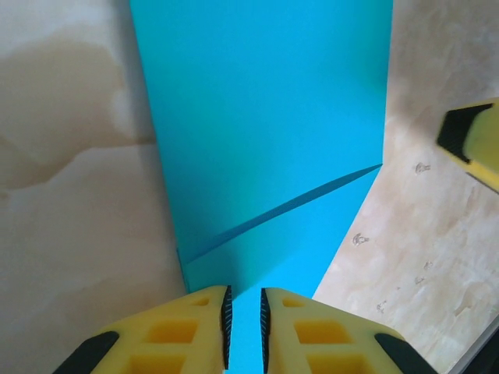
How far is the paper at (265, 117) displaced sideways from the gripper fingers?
0.5 centimetres to the right.
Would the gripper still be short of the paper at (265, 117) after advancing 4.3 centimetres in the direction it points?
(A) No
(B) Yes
A
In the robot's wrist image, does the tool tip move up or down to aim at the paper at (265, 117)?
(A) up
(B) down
A
